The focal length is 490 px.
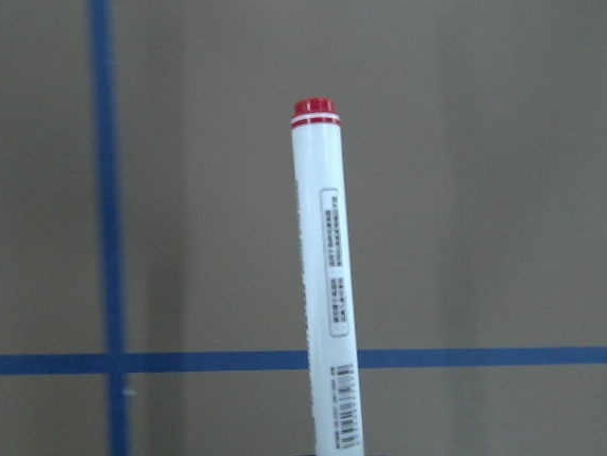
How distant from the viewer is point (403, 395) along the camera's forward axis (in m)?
0.277

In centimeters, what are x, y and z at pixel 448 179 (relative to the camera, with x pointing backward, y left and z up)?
(-27.8, -8.2, 2.7)

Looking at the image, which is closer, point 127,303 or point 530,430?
point 127,303

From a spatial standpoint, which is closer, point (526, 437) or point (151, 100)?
point (151, 100)

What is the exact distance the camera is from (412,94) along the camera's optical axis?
0.901 ft

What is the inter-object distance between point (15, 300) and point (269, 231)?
0.446ft

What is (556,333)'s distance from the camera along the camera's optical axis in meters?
0.289

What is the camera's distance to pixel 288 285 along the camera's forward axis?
26.9cm

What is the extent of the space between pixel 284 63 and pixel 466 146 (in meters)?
0.112

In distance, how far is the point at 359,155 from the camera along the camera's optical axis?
272 mm

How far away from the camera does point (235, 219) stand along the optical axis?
0.265 meters

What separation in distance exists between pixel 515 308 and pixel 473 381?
49mm

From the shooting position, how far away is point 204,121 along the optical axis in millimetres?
263

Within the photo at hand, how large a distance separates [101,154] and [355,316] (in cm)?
16.1

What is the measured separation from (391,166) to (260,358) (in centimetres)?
12.8

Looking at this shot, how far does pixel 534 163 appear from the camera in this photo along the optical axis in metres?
0.283

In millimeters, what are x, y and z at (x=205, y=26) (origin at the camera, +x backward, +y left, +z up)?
(-262, 53, 108)

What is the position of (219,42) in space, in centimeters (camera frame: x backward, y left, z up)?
(-26.3, 4.5, 10.0)

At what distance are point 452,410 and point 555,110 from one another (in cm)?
18.4

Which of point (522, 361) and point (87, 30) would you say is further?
point (522, 361)

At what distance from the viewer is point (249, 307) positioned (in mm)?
267
